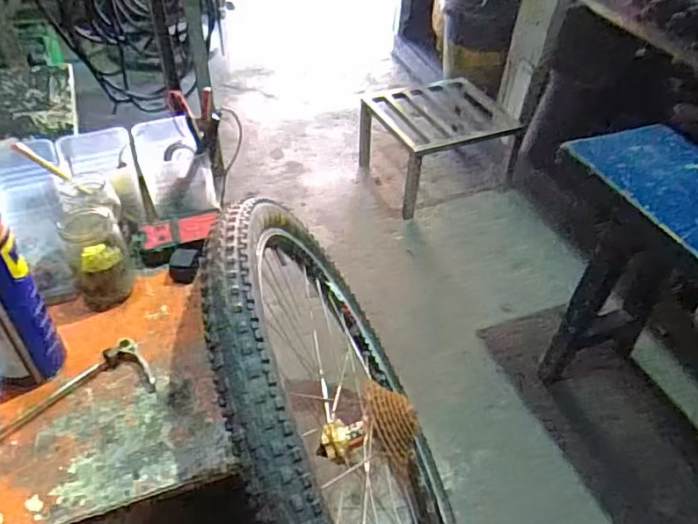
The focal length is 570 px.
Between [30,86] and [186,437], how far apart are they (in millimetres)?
751

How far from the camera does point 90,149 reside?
0.74 metres

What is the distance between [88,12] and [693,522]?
1820 mm

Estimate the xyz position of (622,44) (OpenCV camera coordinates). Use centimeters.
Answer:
(68.1, -54.1, 142.2)

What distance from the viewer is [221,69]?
6.932 ft

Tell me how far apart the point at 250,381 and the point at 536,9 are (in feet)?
4.49

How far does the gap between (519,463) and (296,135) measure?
1.21 meters

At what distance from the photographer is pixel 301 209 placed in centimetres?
155.8

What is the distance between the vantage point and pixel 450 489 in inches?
38.81

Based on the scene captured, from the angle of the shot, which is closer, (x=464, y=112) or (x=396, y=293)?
(x=396, y=293)

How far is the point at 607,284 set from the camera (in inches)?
39.78

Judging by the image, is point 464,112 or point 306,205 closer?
point 306,205

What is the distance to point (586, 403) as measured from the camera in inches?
46.02

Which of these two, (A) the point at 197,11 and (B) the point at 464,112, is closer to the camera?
(A) the point at 197,11

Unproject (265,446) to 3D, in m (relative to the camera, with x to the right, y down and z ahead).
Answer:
(-0.062, 0.137, 0.425)

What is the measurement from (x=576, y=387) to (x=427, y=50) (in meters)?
1.40

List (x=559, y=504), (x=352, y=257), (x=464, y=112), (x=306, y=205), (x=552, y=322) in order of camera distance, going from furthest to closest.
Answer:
(x=464, y=112)
(x=306, y=205)
(x=352, y=257)
(x=552, y=322)
(x=559, y=504)

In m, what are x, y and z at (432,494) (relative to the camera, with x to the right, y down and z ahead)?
(0.133, 0.372, 0.916)

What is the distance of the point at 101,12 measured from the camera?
1586mm

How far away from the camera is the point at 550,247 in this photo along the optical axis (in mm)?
1438

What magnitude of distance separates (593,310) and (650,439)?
0.27 meters

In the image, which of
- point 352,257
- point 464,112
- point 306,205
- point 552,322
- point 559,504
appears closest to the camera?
point 559,504

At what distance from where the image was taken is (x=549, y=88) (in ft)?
4.93
